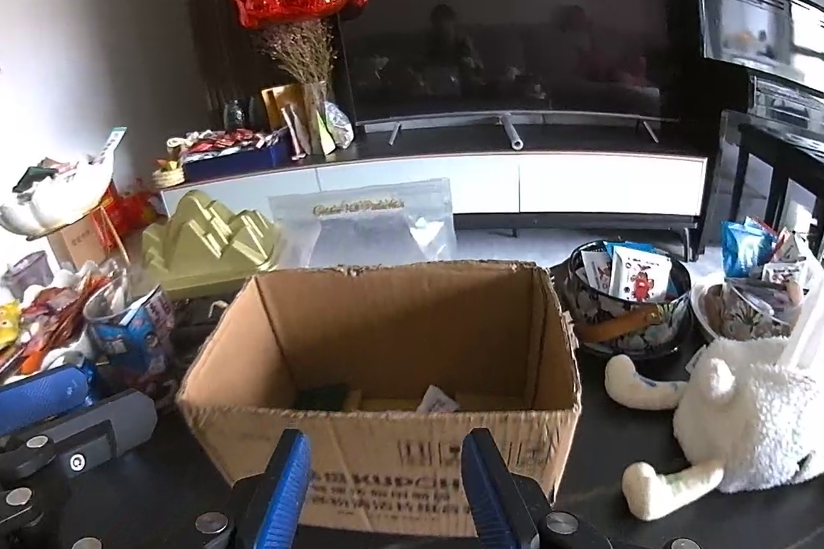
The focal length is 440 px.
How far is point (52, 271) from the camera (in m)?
1.820
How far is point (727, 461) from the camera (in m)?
0.250
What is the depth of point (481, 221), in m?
1.370
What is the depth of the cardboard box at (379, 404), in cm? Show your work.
True size: about 19.9 cm
Edges: (379, 268), (379, 530)
Apparent size = 530 - 268 = 262 px
Depth = focal length * true size / apparent size = 440 * 19.9 / 262 = 33.4 cm
